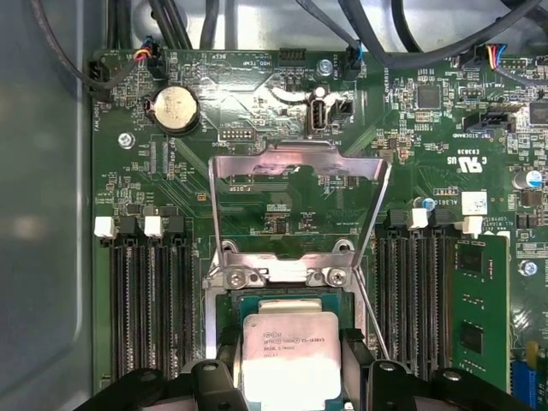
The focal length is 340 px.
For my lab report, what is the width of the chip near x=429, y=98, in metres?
That'd be about 0.011m.

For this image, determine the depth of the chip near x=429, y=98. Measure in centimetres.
Estimated at 16.7cm.

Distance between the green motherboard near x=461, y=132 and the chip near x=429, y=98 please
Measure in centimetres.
2.3cm or so.

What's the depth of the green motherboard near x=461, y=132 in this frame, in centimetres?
Looks like 16.7cm.

